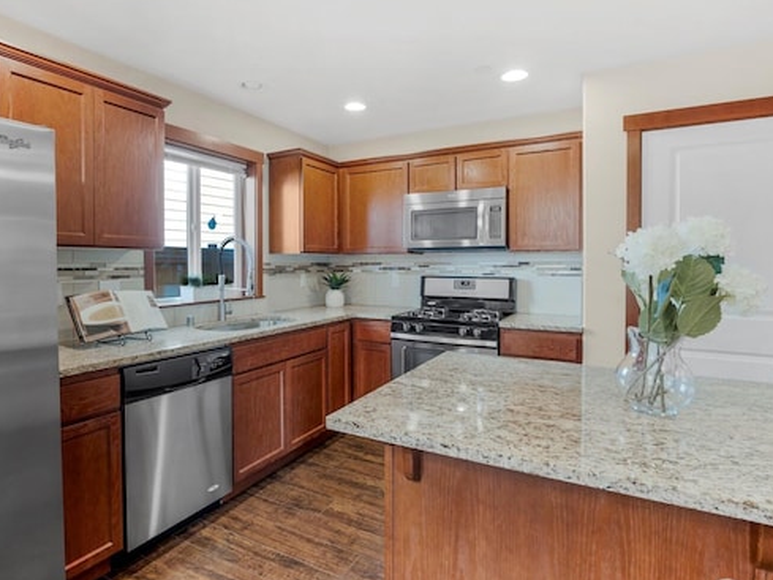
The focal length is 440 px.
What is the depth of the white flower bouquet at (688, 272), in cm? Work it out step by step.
Endpoints: (638, 324), (761, 285)
True span ≈ 29.8 cm
Span in pixels = √((761 - 638)² + (324 - 285)²) = 129 px
Depth = focal length · true span / span in pixels = 440 · 29.8 / 129 = 101.6 cm
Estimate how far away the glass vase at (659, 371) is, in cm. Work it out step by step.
Endpoints: (637, 327), (637, 410)
True span ≈ 21.0 cm
Span in pixels = 410 - 327 = 83 px
Depth = focal length · true span / span in pixels = 440 · 21.0 / 83 = 111.3 cm
